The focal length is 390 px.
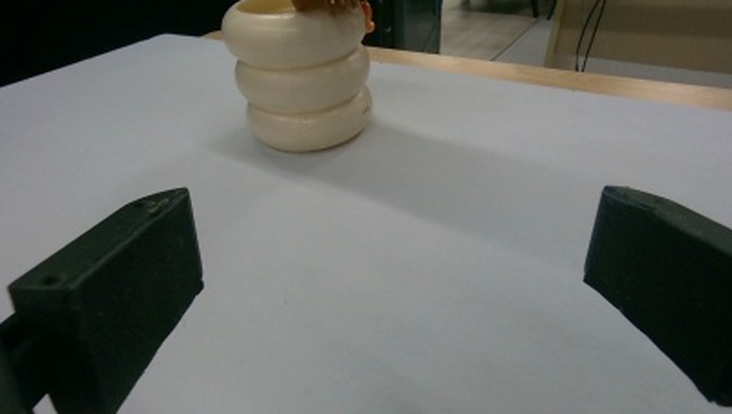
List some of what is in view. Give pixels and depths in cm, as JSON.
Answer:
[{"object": "cup", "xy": [299, 71], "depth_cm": 26.7}]

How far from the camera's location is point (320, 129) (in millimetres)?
293

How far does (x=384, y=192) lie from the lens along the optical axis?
0.261 meters

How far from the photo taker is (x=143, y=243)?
7.2cm

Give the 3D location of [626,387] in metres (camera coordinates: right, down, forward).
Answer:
(0.100, 0.070, 0.151)

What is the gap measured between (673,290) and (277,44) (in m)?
0.245

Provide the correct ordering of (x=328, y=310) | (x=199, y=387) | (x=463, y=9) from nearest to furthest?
(x=199, y=387) → (x=328, y=310) → (x=463, y=9)

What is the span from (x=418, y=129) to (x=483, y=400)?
22.0 centimetres

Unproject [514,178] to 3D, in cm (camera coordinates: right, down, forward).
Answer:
(9.9, -1.9, 26.1)

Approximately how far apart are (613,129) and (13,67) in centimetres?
130.3

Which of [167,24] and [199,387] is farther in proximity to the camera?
[167,24]

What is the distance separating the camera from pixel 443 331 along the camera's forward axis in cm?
17.7

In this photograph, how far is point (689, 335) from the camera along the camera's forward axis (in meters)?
0.068

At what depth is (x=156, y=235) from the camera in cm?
7.6

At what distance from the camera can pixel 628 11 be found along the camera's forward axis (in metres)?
1.235

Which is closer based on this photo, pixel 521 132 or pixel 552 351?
pixel 552 351

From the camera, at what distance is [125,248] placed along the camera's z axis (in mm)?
67

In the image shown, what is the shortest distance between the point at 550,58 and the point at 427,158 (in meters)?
1.422
